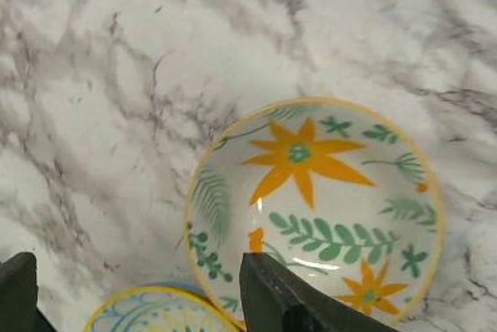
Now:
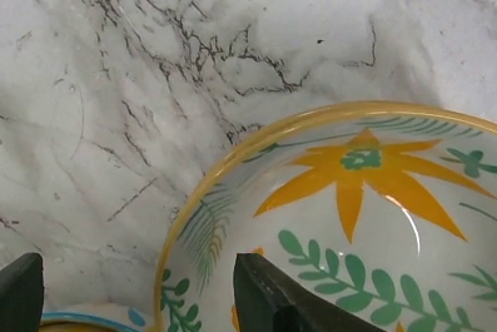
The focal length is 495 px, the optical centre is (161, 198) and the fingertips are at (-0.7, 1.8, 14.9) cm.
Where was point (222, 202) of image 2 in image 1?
[214, 180]
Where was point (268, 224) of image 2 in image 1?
[260, 210]
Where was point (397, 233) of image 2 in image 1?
[340, 198]
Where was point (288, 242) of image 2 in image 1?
[276, 220]
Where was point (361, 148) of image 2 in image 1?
[293, 144]
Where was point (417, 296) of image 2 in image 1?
[367, 236]
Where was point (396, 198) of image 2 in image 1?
[331, 175]
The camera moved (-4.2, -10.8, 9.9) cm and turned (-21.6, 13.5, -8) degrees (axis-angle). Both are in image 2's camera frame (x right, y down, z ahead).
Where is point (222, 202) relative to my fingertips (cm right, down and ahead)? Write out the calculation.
In image 1: (214, 180)
Lens distortion: small
With the camera's turn undone = (214, 180) rotated by (21.6, -13.5, 8) degrees = (112, -20)
Parallax in y = -20 - 202 = -222 px
Pixels from centre = -20 - 198 = -218 px
Depth = (focal length × move down - pixels from centre × move ahead) / parallax = (495 × (-10.8) - (-218) × 9.9) / (-222) = (-5346 - (-2158.2)) / (-222) = -3187.8 / (-222) = 14.4 cm
Right of the camera = (x - centre x) × depth / focal length = (222 - 161) × 14.4 / 495 = 1.8 cm
Down from the camera = (y - centre y) × depth / focal length = (202 - 198) × 14.4 / 495 = 0.1 cm
From the fingertips = (right, down, depth) - fingertips = (1.8, 0.1, 14.4) - (-0.7, 1.8, 14.9) = (2.5, -1.7, -0.5) cm
Would the fingertips close on that exact spot? maybe
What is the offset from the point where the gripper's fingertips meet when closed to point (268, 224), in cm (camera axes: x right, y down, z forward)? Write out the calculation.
In image 1: (260, 210)
Lens distortion: small
With the camera's turn undone = (260, 210) rotated by (21.6, -13.5, 8) degrees = (154, 23)
Parallax in y = 23 - 224 = -201 px
Pixels from centre = 23 - 198 = -175 px
Depth = (focal length × move down - pixels from centre × move ahead) / parallax = (495 × (-10.8) - (-175) × 9.9) / (-201) = (-5346 - (-1732.5)) / (-201) = -3613.5 / (-201) = 18.0 cm
Right of the camera = (x - centre x) × depth / focal length = (268 - 161) × 18.0 / 495 = 3.9 cm
Down from the camera = (y - centre y) × depth / focal length = (224 - 198) × 18.0 / 495 = 0.9 cm
From the fingertips = (right, down, depth) - fingertips = (3.9, 0.9, 18.0) - (-0.7, 1.8, 14.9) = (4.6, -0.9, 3.1) cm
Would the fingertips close on that exact spot? no
